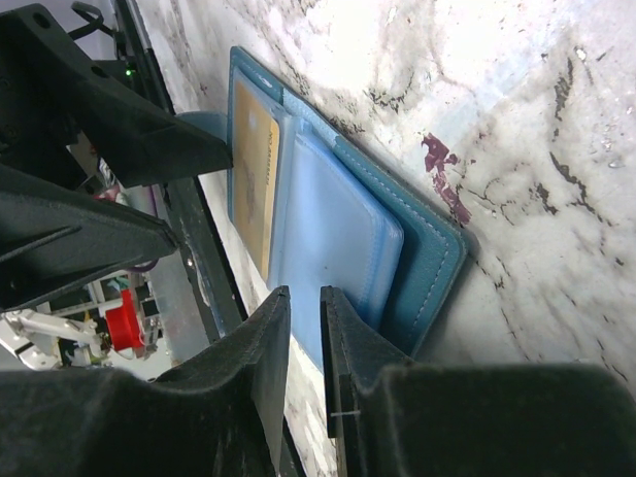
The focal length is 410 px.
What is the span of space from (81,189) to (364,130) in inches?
7.13

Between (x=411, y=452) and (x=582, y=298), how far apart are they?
6.9 cm

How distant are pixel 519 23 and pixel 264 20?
12.0 cm

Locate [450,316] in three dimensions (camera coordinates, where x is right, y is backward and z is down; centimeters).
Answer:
(3.7, -11.3, 2.2)

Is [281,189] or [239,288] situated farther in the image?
[239,288]

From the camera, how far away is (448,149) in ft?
0.331

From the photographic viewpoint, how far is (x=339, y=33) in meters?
0.128

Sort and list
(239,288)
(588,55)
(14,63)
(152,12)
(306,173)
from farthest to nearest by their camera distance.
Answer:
(152,12), (239,288), (14,63), (306,173), (588,55)

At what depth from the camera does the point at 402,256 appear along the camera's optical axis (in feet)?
0.376

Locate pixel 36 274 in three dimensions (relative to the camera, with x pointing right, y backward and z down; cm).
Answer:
(-12.1, -17.4, 1.6)

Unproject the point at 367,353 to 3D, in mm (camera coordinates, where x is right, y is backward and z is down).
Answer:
(10, -83, 24)

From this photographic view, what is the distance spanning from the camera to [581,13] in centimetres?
6.9

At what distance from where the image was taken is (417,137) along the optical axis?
0.358 feet

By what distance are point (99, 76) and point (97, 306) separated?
7.581 feet

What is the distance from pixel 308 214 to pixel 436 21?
0.250 ft

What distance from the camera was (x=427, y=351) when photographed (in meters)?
0.125

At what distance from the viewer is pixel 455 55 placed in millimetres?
93

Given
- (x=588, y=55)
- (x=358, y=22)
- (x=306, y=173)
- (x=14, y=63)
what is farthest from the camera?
(x=14, y=63)

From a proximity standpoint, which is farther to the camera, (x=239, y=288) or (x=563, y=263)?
(x=239, y=288)

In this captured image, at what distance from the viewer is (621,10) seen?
0.212 feet

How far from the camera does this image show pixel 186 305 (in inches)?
19.19

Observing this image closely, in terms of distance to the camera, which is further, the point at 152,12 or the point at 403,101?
the point at 152,12

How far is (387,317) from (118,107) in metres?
0.176
